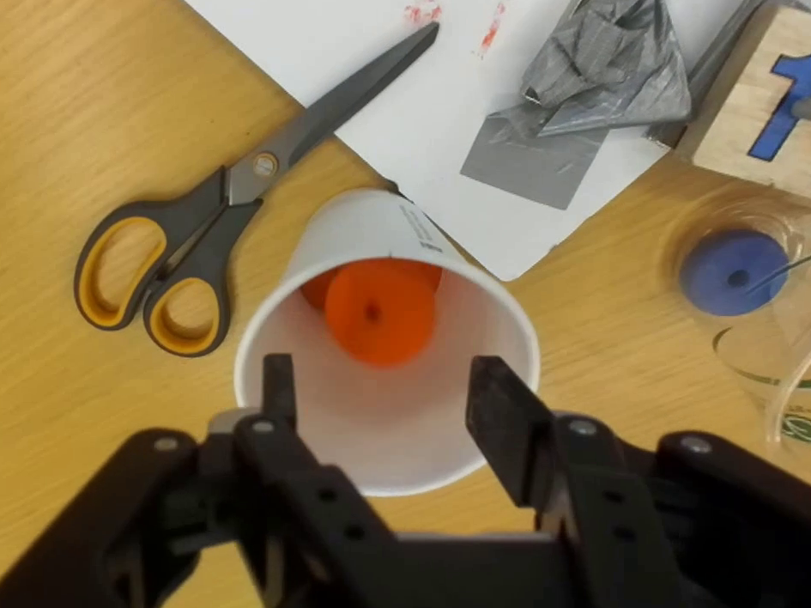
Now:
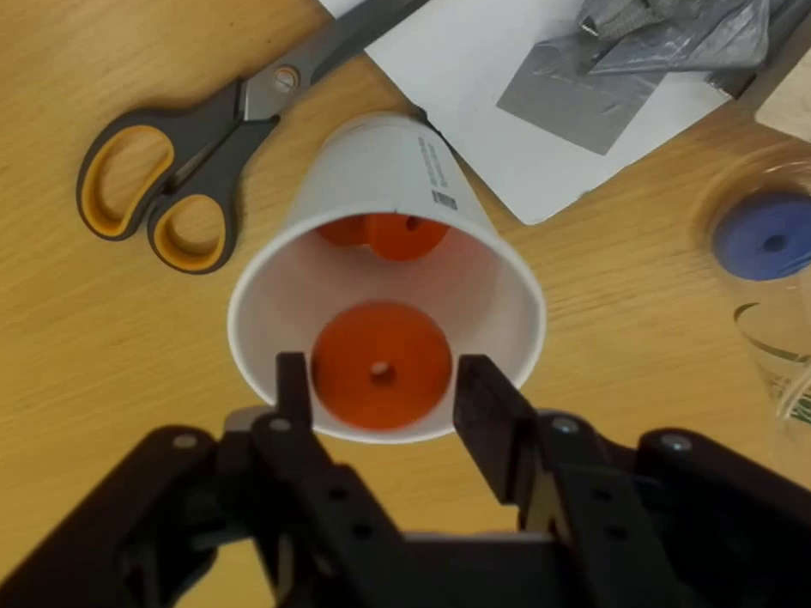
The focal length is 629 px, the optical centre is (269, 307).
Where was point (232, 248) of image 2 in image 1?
[226, 328]
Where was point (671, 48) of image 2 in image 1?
[607, 108]
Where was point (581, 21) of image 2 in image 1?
[524, 92]
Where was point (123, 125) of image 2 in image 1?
[116, 219]
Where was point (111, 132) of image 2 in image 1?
[105, 227]
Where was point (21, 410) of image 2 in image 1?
[19, 519]
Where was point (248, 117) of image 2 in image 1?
[233, 201]
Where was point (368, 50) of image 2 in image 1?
[338, 133]
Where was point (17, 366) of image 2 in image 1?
[15, 471]
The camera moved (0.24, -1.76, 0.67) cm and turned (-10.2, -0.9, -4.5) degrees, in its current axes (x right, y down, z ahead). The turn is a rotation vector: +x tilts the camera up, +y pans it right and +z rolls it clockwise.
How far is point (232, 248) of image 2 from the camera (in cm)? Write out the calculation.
Same point in image 1: (226, 328)
Lens distortion: small
Corrected for the turn = (226, 328) rotated by (10.2, 0.9, 4.5) degrees = (238, 212)
Parallax in y = 212 - 248 = -36 px
Pixels from centre = 212 - 307 = -95 px
Depth = (focal length * move down - pixels from centre * move ahead) / parallax = (629 * (-1.76) - (-95) * 0.67) / (-36) = (-1107.04 - (-63.65)) / (-36) = -1043.39 / (-36) = 29.0 cm
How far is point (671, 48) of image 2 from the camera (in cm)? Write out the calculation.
Same point in image 1: (607, 108)
Lens distortion: small
Corrected for the turn = (607, 108) rotated by (10.2, 0.9, 4.5) degrees = (666, 5)
Parallax in y = 5 - 48 = -43 px
Pixels from centre = 5 - 307 = -302 px
Depth = (focal length * move down - pixels from centre * move ahead) / parallax = (629 * (-1.76) - (-302) * 0.67) / (-43) = (-1107.04 - (-202.34)) / (-43) = -904.7 / (-43) = 21.0 cm
